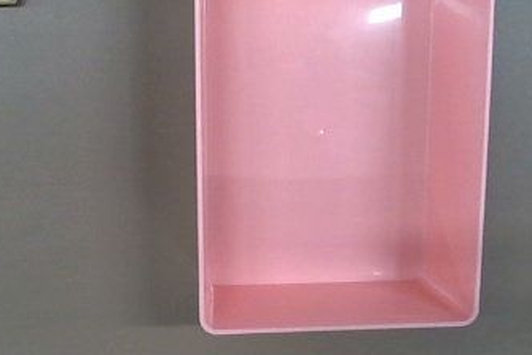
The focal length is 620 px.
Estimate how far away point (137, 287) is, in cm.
61.5
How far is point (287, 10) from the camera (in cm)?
58.2
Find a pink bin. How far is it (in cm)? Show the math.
Pixel: (344, 50)
Endpoints: (198, 136), (486, 136)
Size in the image = 486 - 198 = 288 px
True size: about 25.4 cm
Depth = focal length * true size / size in the image = 620 * 25.4 / 288 = 54.7 cm
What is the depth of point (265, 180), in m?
0.605
